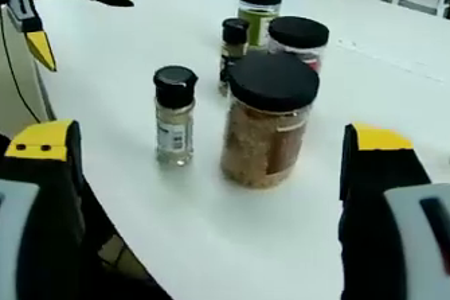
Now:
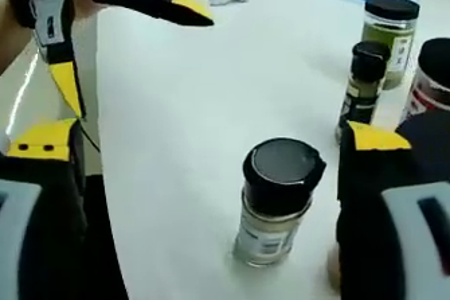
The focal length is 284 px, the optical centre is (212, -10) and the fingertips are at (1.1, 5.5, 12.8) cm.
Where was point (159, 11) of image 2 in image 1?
out of view
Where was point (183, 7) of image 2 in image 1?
out of view
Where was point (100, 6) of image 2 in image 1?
out of view
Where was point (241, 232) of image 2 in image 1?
[158, 137]
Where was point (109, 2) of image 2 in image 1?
out of view
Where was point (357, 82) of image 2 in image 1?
[228, 46]
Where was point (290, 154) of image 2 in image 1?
[178, 70]
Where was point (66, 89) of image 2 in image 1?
[43, 51]
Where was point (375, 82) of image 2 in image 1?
[240, 45]
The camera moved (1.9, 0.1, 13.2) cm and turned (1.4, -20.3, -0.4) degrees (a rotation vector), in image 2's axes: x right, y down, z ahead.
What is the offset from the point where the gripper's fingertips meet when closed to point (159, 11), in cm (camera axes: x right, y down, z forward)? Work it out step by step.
Same point in image 1: out of view, so can't triangulate
Depth by eye ≈ 29.1 cm
Right of the camera = (x - centre x) · depth / focal length = (159 - 212) · 29.1 / 284 = -5.4 cm
Down from the camera = (y - centre y) · depth / focal length = (11 - (-10)) · 29.1 / 284 = 2.2 cm
Offset = (right, down, depth) - fingertips = (-5.4, 2.2, 29.1) - (1.1, 5.5, 12.8) = (-6.5, -3.3, 16.3) cm
Between the fingers? no
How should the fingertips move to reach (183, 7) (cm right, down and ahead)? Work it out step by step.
Same point in image 1: out of view, so can't triangulate
Depth by eye ≈ 28.7 cm
Right of the camera = (x - centre x) · depth / focal length = (183 - 212) · 28.7 / 284 = -2.9 cm
Down from the camera = (y - centre y) · depth / focal length = (7 - (-10)) · 28.7 / 284 = 1.7 cm
Offset = (right, down, depth) - fingertips = (-2.9, 1.7, 28.7) - (1.1, 5.5, 12.8) = (-4.0, -3.8, 15.9) cm
Between the fingers? no
